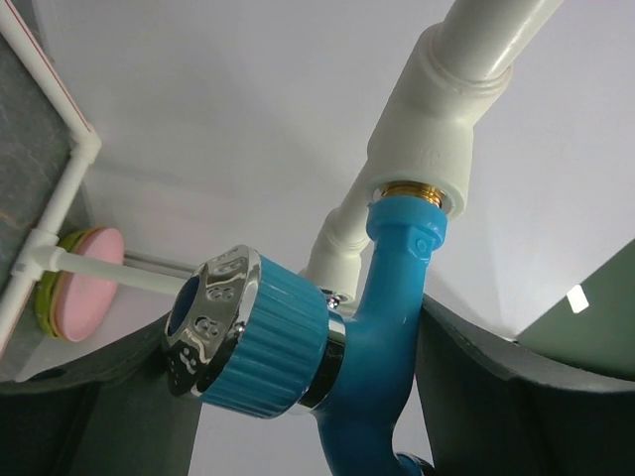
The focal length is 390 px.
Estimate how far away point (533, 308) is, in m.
0.84
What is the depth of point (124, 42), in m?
0.50
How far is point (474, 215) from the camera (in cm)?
65.6
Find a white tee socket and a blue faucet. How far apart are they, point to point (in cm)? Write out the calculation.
White tee socket: at (427, 148), depth ~ 12.9 cm
Blue faucet: at (397, 348), depth ~ 11.2 cm
Difference in the image plane ~ 6.4 cm
Depth difference = 12.9 - 11.2 = 1.7 cm
Distance = sqrt(difference in the image plane**2 + depth difference**2) = sqrt(6.4**2 + 1.7**2) = 6.6 cm
